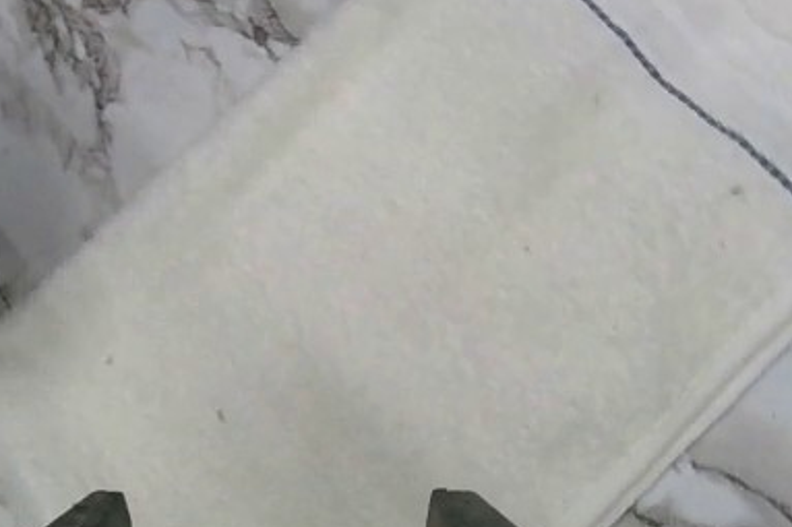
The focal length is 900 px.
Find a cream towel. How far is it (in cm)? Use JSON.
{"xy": [480, 257], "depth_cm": 26.5}
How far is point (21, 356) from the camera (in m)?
0.29
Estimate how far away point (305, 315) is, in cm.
27.4
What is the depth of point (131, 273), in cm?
29.1
